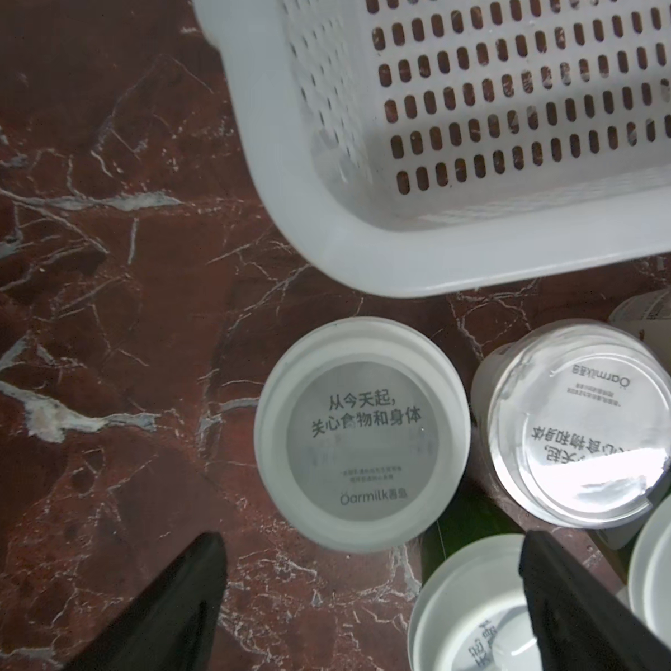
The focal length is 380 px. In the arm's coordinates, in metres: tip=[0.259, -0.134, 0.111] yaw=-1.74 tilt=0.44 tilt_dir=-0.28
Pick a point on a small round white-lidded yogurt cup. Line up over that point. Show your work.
Small round white-lidded yogurt cup: pixel (363, 417)
Going straight down, the gripper lands at: (367, 489)
Gap right in the picture ≈ -0.001 m
Gap up in the picture ≈ 0.023 m
Picture right, in the arm's axes = (cos(yaw), sin(yaw)) = (cos(-1.74), sin(-1.74)) = (-0.168, -0.986)
Picture up, in the arm's axes = (-sin(yaw), cos(yaw)) = (0.986, -0.168)
Move = gap right × picture right + gap up × picture up = -0.001 × (-0.168, -0.986) + 0.023 × (0.986, -0.168) = (0.023, -0.003) m
New position = tip + move = (0.259, -0.134) + (0.023, -0.003) = (0.282, -0.137) m
Distance to move = √(0.023² + (-0.003)²) = 0.023 m
Already lined up (within 0.02 m)? 0.023 ≥ 0.02, so no
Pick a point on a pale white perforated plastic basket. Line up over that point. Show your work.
Pale white perforated plastic basket: pixel (471, 143)
Going straight down, the gripper lands at: (367, 489)
Gap right in the picture ≈ 0.053 m
Gap up in the picture ≈ 0.135 m
Picture right, in the arm's axes = (cos(yaw), sin(yaw)) = (cos(-1.74), sin(-1.74)) = (-0.168, -0.986)
Picture up, in the arm's axes = (-sin(yaw), cos(yaw)) = (0.986, -0.168)
Move = gap right × picture right + gap up × picture up = 0.053 × (-0.168, -0.986) + 0.135 × (0.986, -0.168) = (0.124, -0.075) m
New position = tip + move = (0.259, -0.134) + (0.124, -0.075) = (0.383, -0.209) m
Distance to move = √(0.124² + (-0.075)²) = 0.145 m
Already lined up (within 0.02 m)? 0.145 ≥ 0.02, so no
